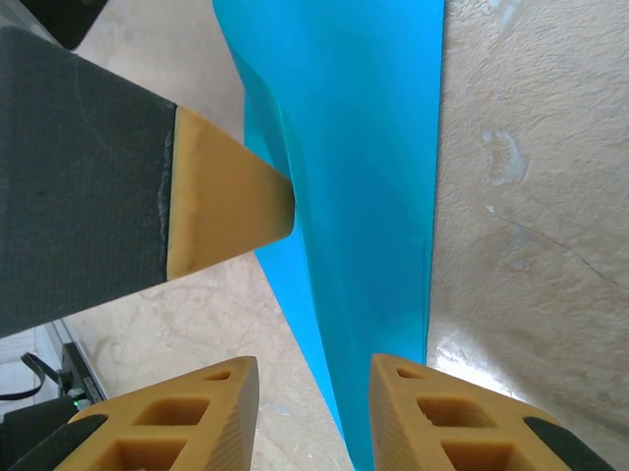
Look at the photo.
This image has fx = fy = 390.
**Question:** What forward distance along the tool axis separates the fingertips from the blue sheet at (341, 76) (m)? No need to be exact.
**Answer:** 0.07 metres

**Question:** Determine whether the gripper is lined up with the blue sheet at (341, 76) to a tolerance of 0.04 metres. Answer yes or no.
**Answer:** no

